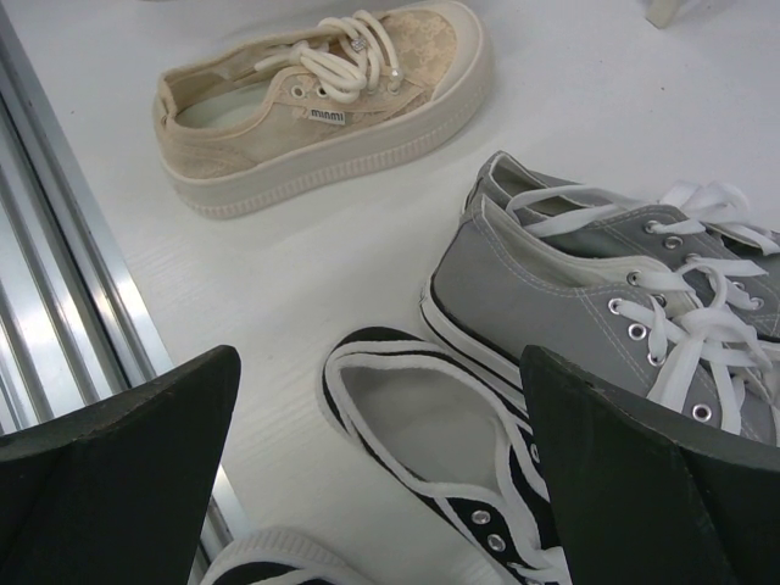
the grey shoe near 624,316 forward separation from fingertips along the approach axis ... 6.7 cm
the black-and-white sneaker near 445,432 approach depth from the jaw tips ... 4.7 cm
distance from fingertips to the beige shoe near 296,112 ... 20.3 cm
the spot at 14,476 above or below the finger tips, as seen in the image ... below
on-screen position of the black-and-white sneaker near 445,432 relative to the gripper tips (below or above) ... below
